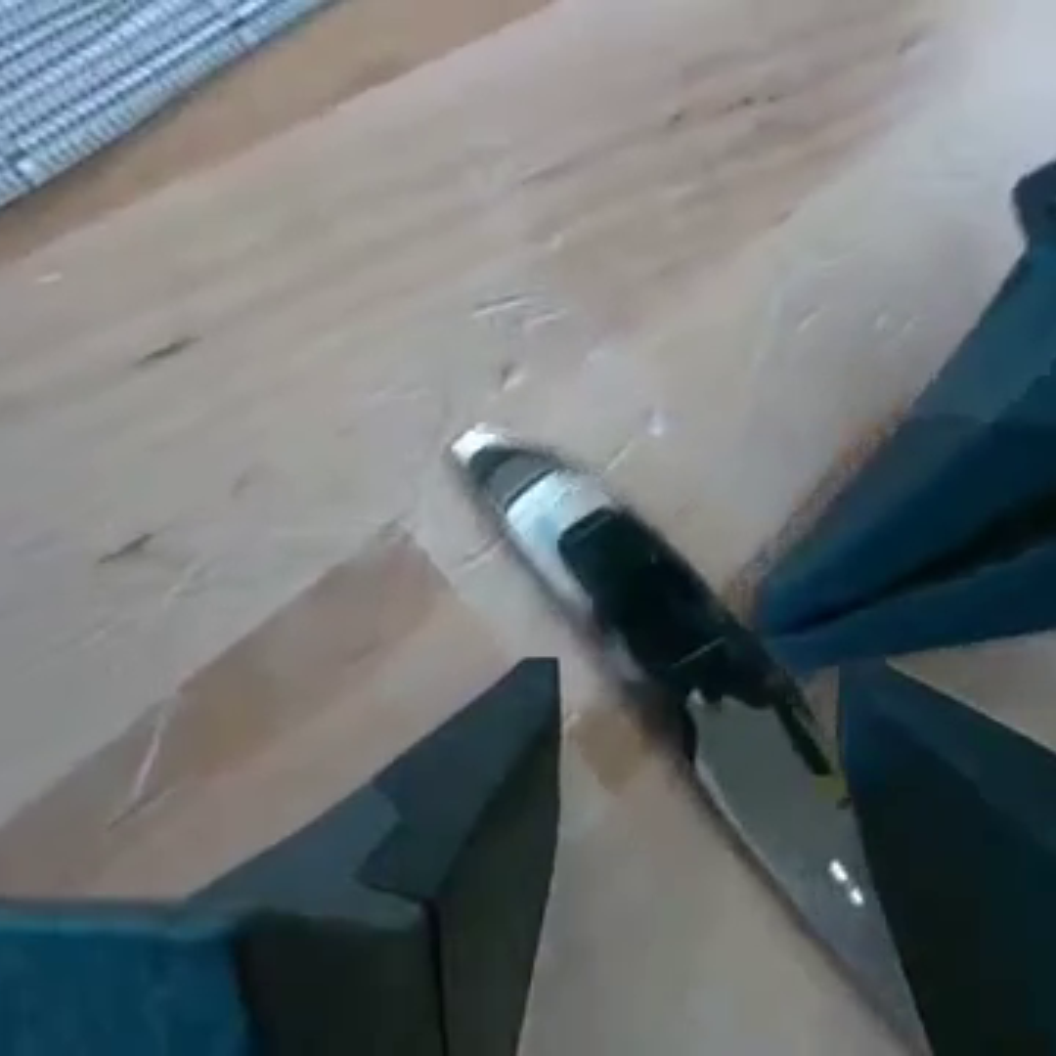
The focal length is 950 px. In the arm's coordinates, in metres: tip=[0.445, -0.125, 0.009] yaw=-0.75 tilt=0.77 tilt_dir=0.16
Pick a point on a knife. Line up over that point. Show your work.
Knife: pixel (726, 699)
Spot straight below the gripper: (647, 707)
Offset right in the image ≈ 0.009 m
Offset up in the image ≈ 0.002 m
Image right, in the arm's axes = (cos(yaw), sin(yaw)) = (cos(-0.75), sin(-0.75)) = (0.732, -0.682)
Image up, in the arm's axes = (-sin(yaw), cos(yaw)) = (0.682, 0.732)
Move = offset right · image right + offset up · image up = 0.009 · (0.732, -0.682) + 0.002 · (0.682, 0.732) = (0.008, -0.005) m
Target = tip + move = (0.445, -0.125) + (0.008, -0.005) = (0.453, -0.130) m
Length of the move = √(0.008² + (-0.005)²) = 0.009 m
Already lined up (within 0.02 m)? 0.009 < 0.02, so yes
